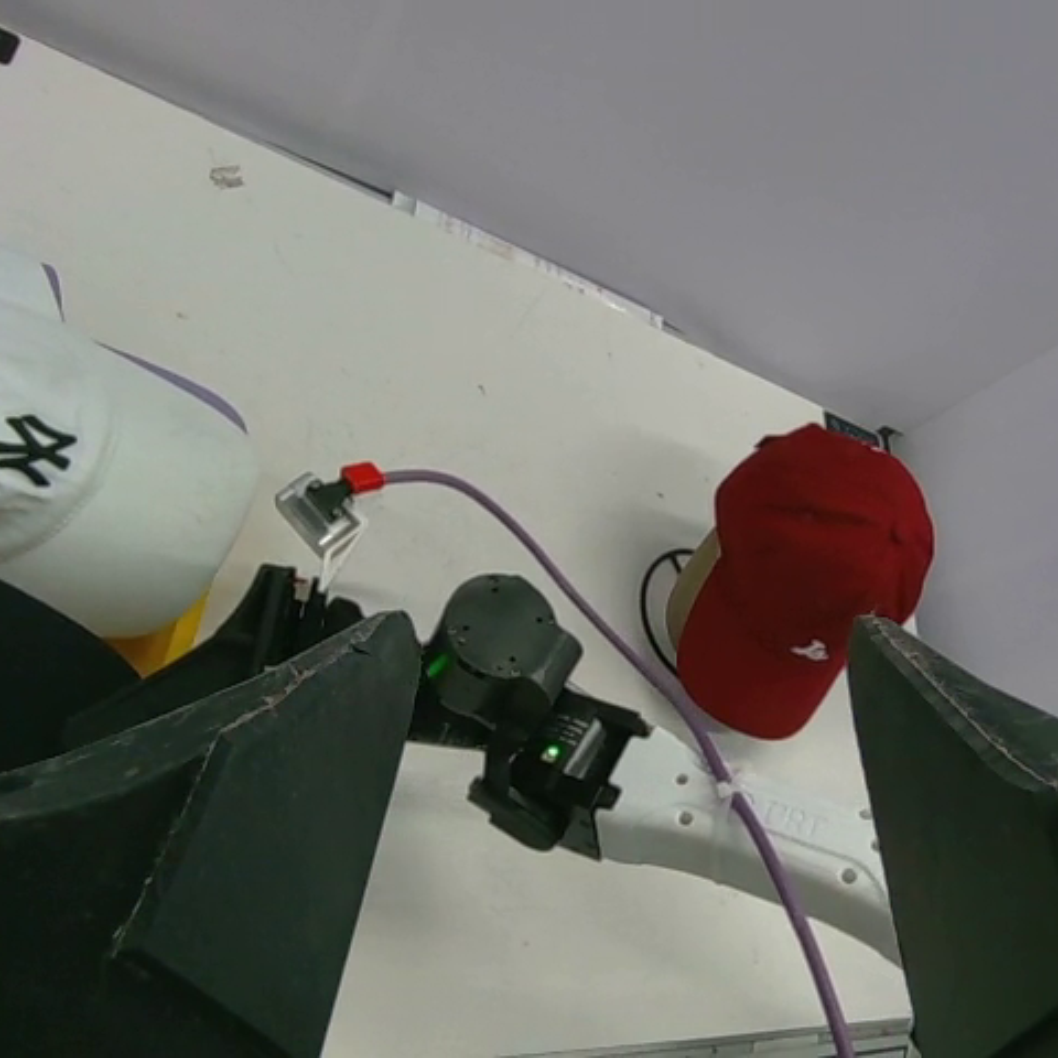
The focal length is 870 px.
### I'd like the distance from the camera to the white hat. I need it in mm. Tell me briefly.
Approximately 477 millimeters.

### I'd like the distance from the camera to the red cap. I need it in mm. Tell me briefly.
Approximately 653 millimeters.

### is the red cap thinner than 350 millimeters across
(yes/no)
yes

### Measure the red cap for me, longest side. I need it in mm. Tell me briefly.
Approximately 267 millimeters.

